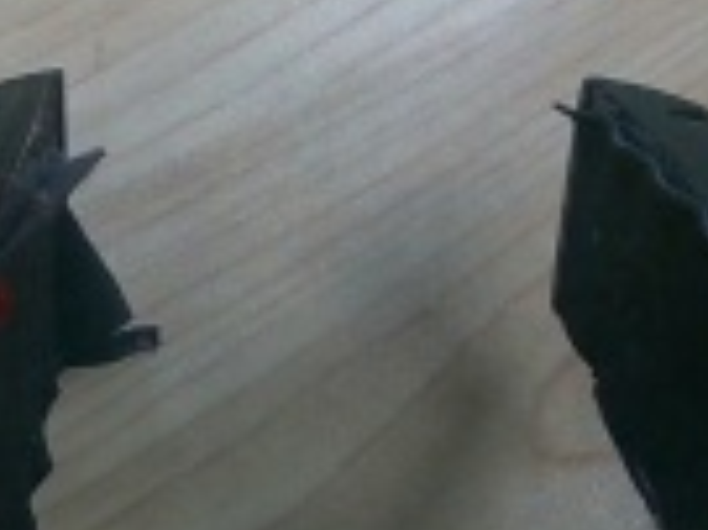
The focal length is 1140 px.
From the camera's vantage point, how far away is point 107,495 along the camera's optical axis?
0.358 feet

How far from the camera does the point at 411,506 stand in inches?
4.48

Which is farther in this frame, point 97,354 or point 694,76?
point 694,76

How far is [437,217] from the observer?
12.6 cm

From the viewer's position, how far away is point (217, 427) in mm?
113

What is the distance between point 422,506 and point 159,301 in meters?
0.033

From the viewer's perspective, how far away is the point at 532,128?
13.2 centimetres

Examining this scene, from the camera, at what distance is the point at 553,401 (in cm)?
12.0

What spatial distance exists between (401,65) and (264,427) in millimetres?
46

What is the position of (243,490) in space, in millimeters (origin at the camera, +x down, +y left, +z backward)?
(21, 11, -112)

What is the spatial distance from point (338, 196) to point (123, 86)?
0.090 feet

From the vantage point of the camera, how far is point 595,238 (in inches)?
3.78

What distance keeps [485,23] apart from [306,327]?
4.5 cm

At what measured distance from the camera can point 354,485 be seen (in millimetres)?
114

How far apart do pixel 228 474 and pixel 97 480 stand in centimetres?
1.3

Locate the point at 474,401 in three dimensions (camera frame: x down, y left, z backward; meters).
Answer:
(0.013, -0.012, -0.119)

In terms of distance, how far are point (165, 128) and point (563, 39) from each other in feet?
0.161

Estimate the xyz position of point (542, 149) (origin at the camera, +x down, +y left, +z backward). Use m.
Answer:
(-0.013, -0.021, -0.131)

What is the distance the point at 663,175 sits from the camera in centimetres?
8.6
